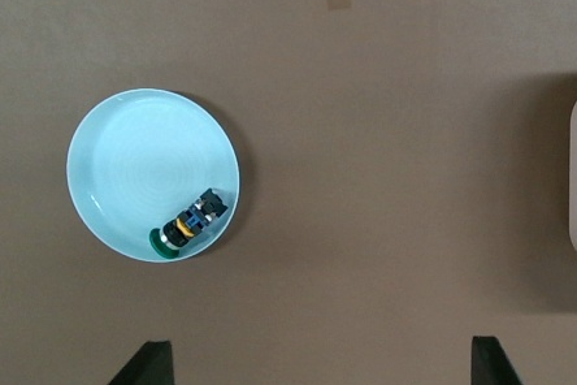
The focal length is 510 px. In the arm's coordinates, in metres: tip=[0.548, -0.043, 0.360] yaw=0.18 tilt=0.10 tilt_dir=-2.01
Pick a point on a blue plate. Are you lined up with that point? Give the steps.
Blue plate: pixel (147, 151)
Spot straight below the gripper: (368, 156)
Gap right in the image: about -0.238 m
Gap up in the image: about 0.007 m
Image right, in the arm's axes = (cos(yaw), sin(yaw)) = (cos(0.18), sin(0.18)) = (0.984, 0.179)
Image up, in the arm's axes = (-sin(yaw), cos(yaw)) = (-0.179, 0.984)
Move = gap right * image right + gap up * image up = -0.238 * (0.984, 0.179) + 0.007 * (-0.179, 0.984) = (-0.235, -0.036) m
New position = tip + move = (0.548, -0.043) + (-0.235, -0.036) = (0.313, -0.079) m
Length of the move = sqrt((-0.235)^2 + (-0.036)^2) = 0.238 m
Lined up (within 0.02 m)? 0.238 >= 0.02, so no
